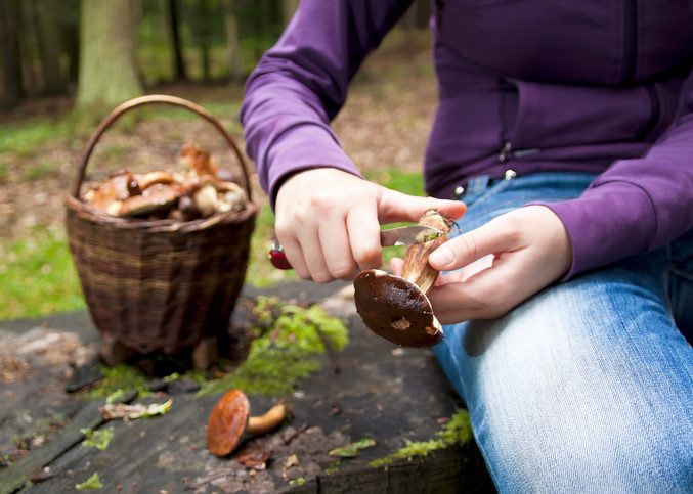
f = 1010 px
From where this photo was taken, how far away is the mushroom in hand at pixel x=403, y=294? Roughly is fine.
Looks like 69 cm.
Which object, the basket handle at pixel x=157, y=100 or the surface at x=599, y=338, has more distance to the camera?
The farther one is the basket handle at pixel x=157, y=100.
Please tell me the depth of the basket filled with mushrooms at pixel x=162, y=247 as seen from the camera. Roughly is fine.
108 cm or so.
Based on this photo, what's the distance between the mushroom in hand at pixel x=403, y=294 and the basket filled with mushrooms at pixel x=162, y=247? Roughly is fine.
Roughly 46 cm.
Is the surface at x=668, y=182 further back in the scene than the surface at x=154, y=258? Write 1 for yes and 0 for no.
0
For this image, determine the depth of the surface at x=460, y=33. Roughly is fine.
90 cm.
